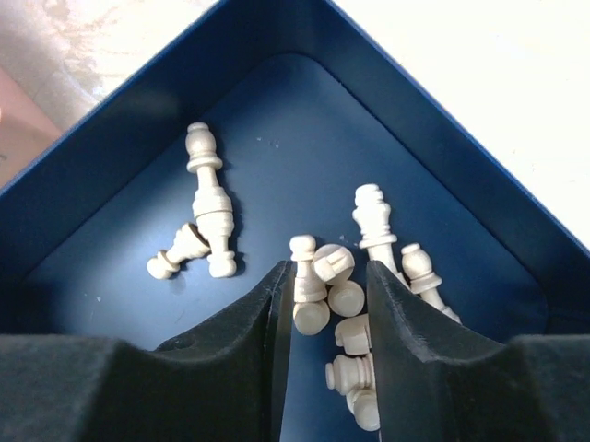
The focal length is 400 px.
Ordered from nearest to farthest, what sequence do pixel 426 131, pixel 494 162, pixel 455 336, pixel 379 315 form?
pixel 455 336 < pixel 379 315 < pixel 494 162 < pixel 426 131

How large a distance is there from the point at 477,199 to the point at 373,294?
0.075m

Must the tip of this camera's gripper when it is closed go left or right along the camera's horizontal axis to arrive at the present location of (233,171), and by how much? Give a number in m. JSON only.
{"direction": "left", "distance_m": 0.041}

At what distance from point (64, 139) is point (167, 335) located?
92 mm

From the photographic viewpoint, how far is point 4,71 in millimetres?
205

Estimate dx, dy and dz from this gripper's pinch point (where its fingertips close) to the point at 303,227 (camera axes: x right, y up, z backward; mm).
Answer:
(-9, 15, -35)

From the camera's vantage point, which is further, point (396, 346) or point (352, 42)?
point (352, 42)

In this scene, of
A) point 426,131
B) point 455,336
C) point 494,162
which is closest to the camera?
point 455,336

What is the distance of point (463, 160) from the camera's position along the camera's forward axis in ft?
0.469

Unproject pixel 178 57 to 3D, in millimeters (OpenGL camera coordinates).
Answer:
(-40, 57, -144)

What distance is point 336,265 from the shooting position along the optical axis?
145mm

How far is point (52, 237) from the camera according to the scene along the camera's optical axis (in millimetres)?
179

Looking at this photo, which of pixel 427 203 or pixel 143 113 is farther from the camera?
pixel 427 203

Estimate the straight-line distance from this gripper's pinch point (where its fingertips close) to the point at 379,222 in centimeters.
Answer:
3.5

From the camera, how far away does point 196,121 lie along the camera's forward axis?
0.192m

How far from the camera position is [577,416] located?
2.8 cm

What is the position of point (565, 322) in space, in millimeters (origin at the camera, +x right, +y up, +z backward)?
(114, -43, -156)

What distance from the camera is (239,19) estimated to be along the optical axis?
0.498 feet

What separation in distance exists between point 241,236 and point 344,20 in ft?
0.325

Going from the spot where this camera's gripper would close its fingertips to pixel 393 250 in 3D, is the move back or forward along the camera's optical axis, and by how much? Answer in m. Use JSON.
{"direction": "forward", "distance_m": 0.031}

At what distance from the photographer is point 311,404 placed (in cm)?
17.4

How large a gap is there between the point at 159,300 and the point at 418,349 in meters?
0.145

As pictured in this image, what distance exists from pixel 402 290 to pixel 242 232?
9.5 cm

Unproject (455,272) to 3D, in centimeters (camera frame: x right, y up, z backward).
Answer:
(7.3, -2.3, -17.6)

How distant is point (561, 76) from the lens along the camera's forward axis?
0.186 meters

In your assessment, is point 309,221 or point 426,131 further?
point 309,221

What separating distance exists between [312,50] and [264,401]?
0.507 feet
